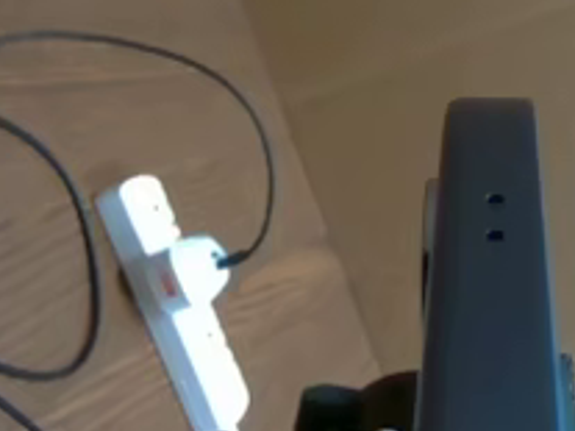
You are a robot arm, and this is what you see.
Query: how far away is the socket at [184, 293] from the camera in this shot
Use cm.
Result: ~69.3 cm.
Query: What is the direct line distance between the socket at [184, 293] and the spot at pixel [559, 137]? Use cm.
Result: ~48.8 cm.
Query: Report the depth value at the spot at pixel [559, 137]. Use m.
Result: ~0.973 m.
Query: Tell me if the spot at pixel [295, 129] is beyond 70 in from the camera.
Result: No.
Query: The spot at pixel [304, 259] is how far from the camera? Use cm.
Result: ~101.8 cm.
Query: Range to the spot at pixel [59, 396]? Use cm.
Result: ~62.4 cm.
